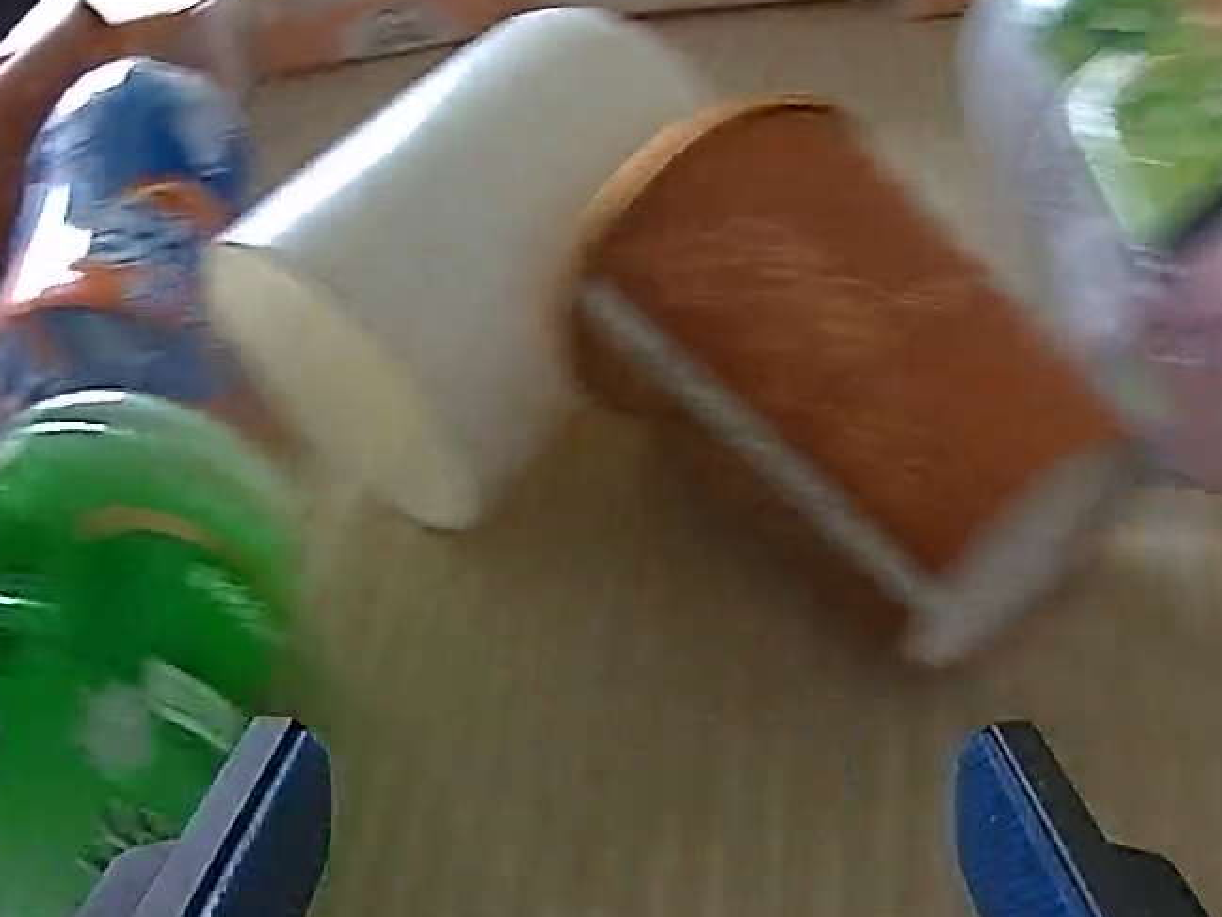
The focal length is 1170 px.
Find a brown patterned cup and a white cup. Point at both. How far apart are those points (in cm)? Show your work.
Brown patterned cup: at (763, 296), depth ~ 18.1 cm
White cup: at (386, 289), depth ~ 19.6 cm
Difference in the image plane ~ 6.3 cm
Depth difference = 19.6 - 18.1 = 1.5 cm
Straight-line distance = sqrt(difference in the image plane**2 + depth difference**2) = sqrt(6.3**2 + 1.5**2) = 6.5 cm
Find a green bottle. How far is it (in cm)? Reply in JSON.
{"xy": [115, 627], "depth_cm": 17.6}
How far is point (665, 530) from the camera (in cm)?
23.1
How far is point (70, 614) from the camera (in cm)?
17.3
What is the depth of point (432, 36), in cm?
38.4
